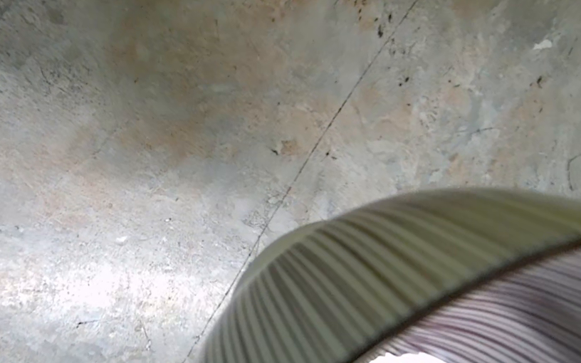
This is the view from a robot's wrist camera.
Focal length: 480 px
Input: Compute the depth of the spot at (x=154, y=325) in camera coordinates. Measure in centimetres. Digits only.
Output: 21.2
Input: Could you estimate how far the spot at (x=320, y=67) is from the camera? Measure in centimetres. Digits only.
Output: 22.0
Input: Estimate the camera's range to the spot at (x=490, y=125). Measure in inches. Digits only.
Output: 10.9
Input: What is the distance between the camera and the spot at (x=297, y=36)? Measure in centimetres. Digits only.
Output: 21.1
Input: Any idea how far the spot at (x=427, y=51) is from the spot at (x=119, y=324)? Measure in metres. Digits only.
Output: 0.183
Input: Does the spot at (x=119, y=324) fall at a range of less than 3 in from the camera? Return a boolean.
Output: false
